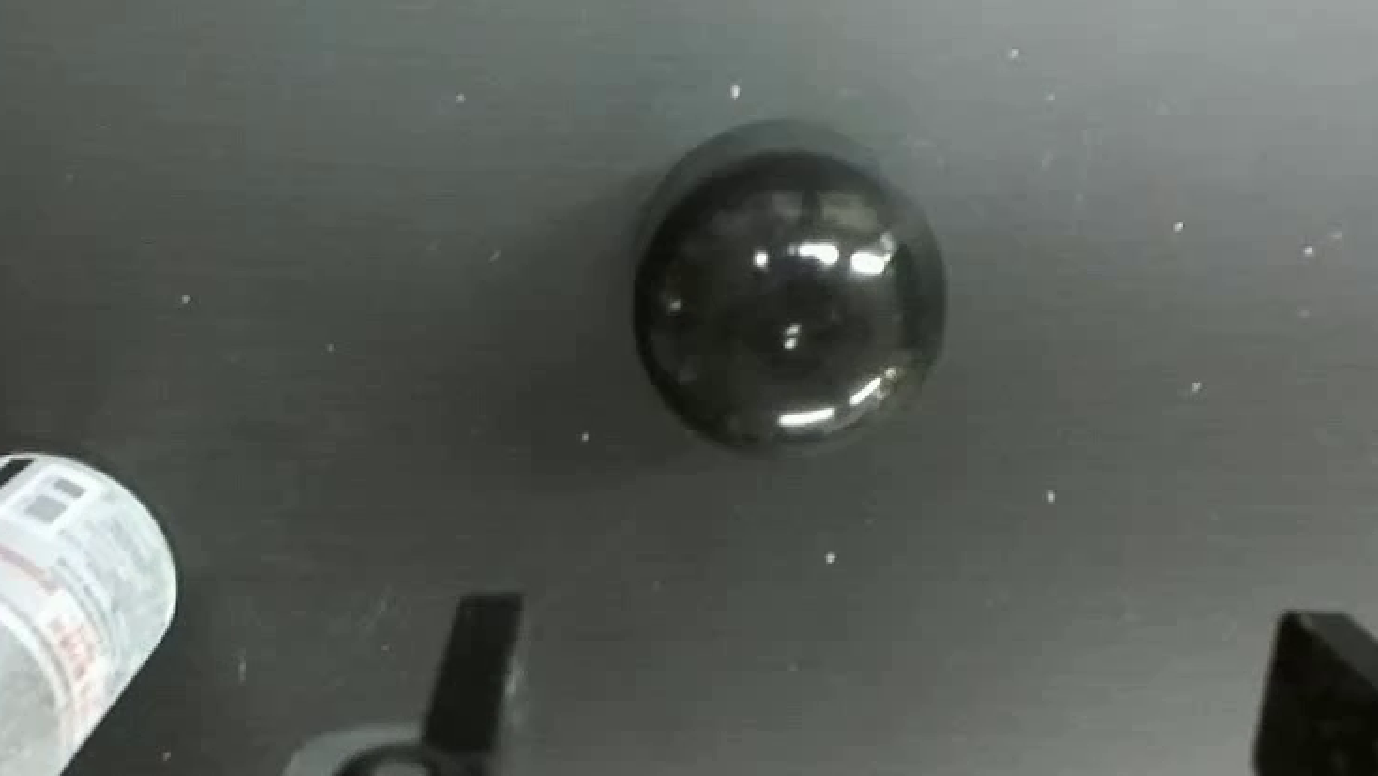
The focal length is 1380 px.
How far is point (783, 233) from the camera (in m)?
0.218
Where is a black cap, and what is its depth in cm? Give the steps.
Location: (793, 301)
Edges: (633, 288), (945, 288)
Size in the image = 945 - 633 = 312 px
Physical size ≈ 5.1 cm
Distance from the camera = focal length · physical size / size in the image = 1380 · 5.1 / 312 = 22.6 cm
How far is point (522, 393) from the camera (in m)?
0.276
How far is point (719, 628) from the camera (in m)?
0.295
